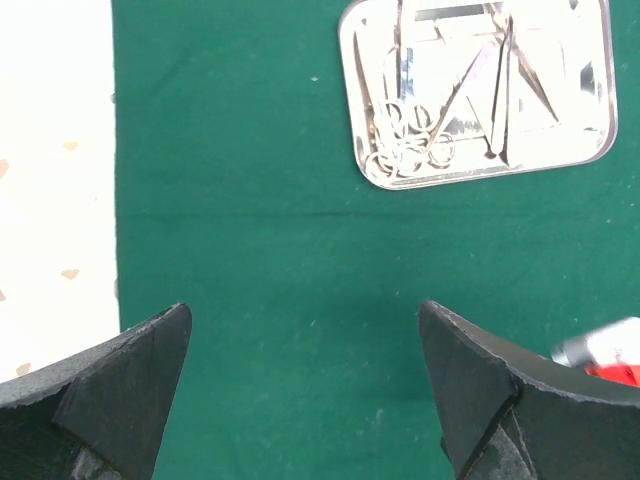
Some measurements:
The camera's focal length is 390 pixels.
- Estimate the straight-line distance from the gripper tips to the small rectangular shiny steel tray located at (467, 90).
(a) 67 centimeters (b) 29 centimeters (c) 44 centimeters
- b
